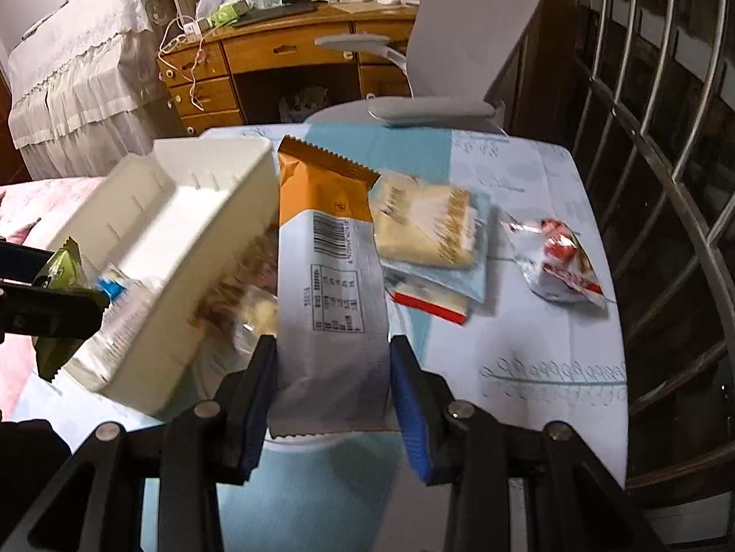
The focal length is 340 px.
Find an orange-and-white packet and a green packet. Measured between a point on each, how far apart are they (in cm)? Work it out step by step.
Orange-and-white packet: at (332, 310), depth ≈ 10.9 cm
Green packet: at (63, 272), depth ≈ 10.8 cm
Offset across the image ≈ 11.1 cm
Depth offset = 10.9 − 10.8 = 0.1 cm
Straight-line distance = √(offset across the image² + depth offset²) = √(11.1² + 0.1²) = 11.1 cm
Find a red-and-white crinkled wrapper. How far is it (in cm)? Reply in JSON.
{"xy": [556, 267], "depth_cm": 23.7}
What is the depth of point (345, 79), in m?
1.476
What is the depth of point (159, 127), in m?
1.340
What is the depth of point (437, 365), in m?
0.264
